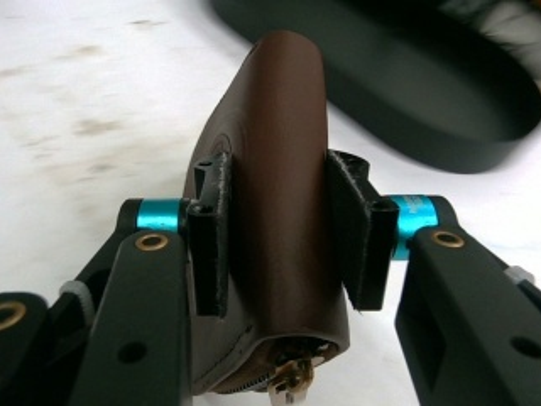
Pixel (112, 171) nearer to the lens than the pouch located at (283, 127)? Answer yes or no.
no
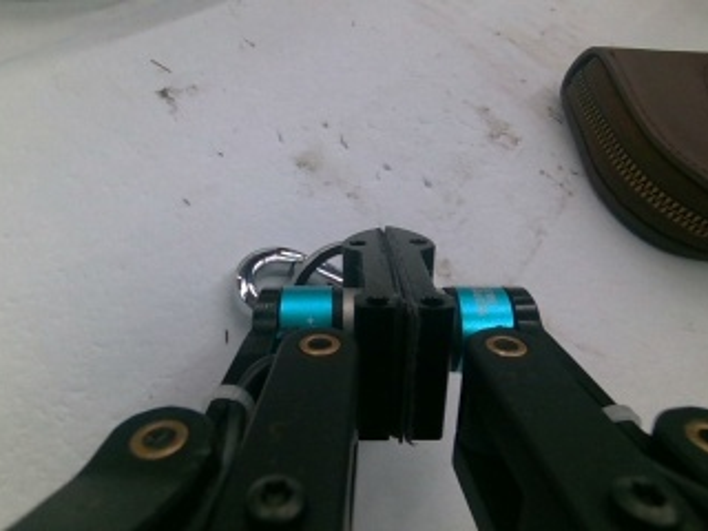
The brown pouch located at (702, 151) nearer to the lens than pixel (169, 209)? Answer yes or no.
no
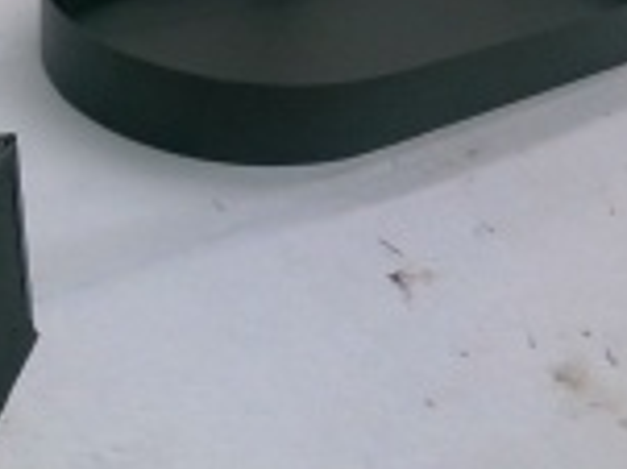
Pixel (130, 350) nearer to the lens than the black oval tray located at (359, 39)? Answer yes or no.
yes
